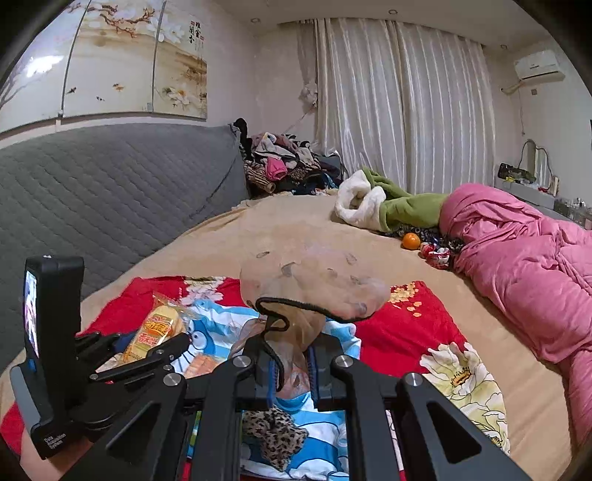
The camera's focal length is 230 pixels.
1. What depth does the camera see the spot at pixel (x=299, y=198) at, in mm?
1468 millimeters
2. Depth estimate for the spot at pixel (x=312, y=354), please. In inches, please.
3.4 inches
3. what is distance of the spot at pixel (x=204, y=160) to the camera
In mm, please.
1179 millimeters
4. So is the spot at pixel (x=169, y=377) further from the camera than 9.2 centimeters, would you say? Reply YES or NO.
NO
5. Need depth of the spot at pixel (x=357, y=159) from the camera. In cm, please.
219.9 centimeters
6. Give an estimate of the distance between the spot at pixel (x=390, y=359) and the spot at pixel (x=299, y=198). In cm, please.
129.2 centimeters
